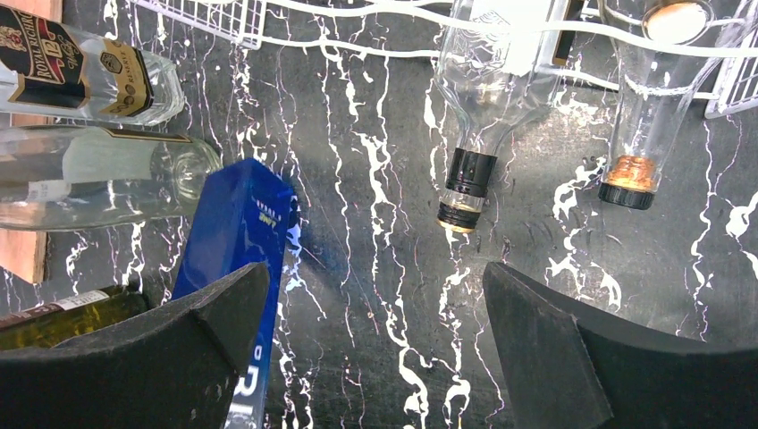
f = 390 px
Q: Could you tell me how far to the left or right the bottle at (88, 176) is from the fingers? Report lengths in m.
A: It comes to 0.216 m to the left.
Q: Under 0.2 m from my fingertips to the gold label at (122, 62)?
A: No.
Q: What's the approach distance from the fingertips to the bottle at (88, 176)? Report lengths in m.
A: Looks like 0.131 m.
